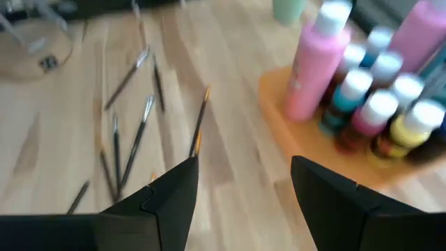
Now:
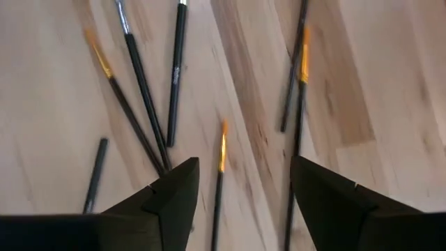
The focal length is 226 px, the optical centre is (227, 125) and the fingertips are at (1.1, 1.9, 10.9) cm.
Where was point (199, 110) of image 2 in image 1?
[142, 167]
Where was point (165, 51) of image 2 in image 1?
[131, 140]
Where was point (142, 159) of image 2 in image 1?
[105, 193]
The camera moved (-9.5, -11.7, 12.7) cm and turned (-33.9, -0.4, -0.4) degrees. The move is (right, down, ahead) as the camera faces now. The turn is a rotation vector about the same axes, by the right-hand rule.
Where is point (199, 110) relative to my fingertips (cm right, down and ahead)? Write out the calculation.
In image 1: (142, 167)
Lens distortion: small
Without the rotation = (142, 167) rotated by (33.9, 0.4, 0.4) degrees = (138, 27)
Parallax in y = 27 − 110 = -83 px
Pixels from centre = 27 − 125 = -98 px
Depth = (focal length × move down − pixels from centre × move ahead) ÷ parallax = (226 × (-11.7) − (-98) × 12.7) ÷ (-83) = (-2644.2 − (-1244.6)) ÷ (-83) = -1399.6 ÷ (-83) = 16.9 cm
Right of the camera = (x − centre x) × depth ÷ focal length = (199 − 227) × 16.9 ÷ 226 = -2.1 cm
Down from the camera = (y − centre y) × depth ÷ focal length = (110 − 125) × 16.9 ÷ 226 = -1.1 cm
From the fingertips = (right, down, depth) − fingertips = (-2.1, -1.1, 16.9) − (1.1, 1.9, 10.9) = (-3.2, -3.0, 6.0) cm
Is that point where the fingertips would close? no
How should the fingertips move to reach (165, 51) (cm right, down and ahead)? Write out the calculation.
In image 1: (131, 140)
Lens distortion: small
Without the rotation = (131, 140) rotated by (33.9, 0.4, 0.4) degrees = (119, -7)
Parallax in y = -7 − 51 = -58 px
Pixels from centre = -7 − 125 = -132 px
Depth = (focal length × move down − pixels from centre × move ahead) ÷ parallax = (226 × (-11.7) − (-132) × 12.7) ÷ (-58) = (-2644.2 − (-1676.4)) ÷ (-58) = -967.8 ÷ (-58) = 16.7 cm
Right of the camera = (x − centre x) × depth ÷ focal length = (165 − 227) × 16.7 ÷ 226 = -4.6 cm
Down from the camera = (y − centre y) × depth ÷ focal length = (51 − 125) × 16.7 ÷ 226 = -5.5 cm
From the fingertips = (right, down, depth) − fingertips = (-4.6, -5.5, 16.7) − (1.1, 1.9, 10.9) = (-5.7, -7.4, 5.8) cm
Is that point where the fingertips would close? no
